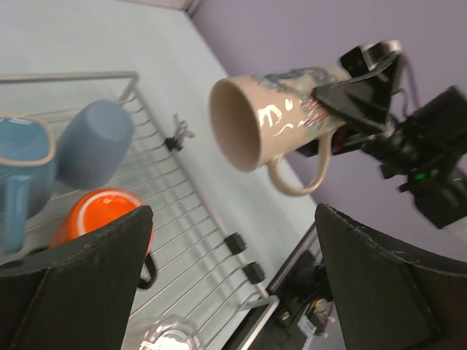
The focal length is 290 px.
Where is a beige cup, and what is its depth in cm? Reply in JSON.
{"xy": [266, 116], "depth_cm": 23.3}
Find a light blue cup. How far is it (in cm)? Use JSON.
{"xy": [28, 147], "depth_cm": 24.0}
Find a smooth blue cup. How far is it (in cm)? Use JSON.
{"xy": [93, 145], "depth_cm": 29.8}
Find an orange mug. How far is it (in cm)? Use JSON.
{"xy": [103, 205], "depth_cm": 28.1}
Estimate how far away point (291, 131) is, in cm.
25.0
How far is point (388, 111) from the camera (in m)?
0.29
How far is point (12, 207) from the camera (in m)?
0.24
